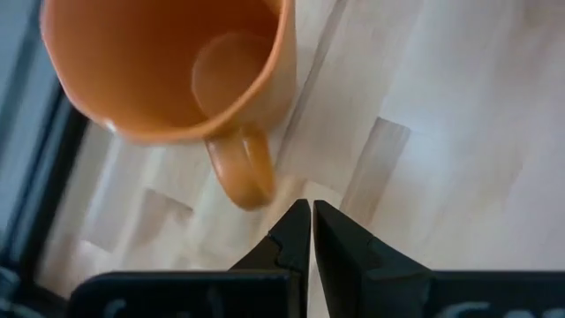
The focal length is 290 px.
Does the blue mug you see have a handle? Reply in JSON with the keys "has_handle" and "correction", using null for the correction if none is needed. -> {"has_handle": true, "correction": "The mug is orange, not blue."}
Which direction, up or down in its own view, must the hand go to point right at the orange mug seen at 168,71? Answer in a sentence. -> I'd say up.
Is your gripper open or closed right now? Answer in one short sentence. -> My gripper is closed, with its finger tips together.
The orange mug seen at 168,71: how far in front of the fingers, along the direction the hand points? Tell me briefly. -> Approx. 7.7 cm.
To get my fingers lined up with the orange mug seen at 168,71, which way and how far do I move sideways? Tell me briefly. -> 7.9 cm to the left.
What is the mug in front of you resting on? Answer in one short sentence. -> The mug is resting on a light wooden surface.
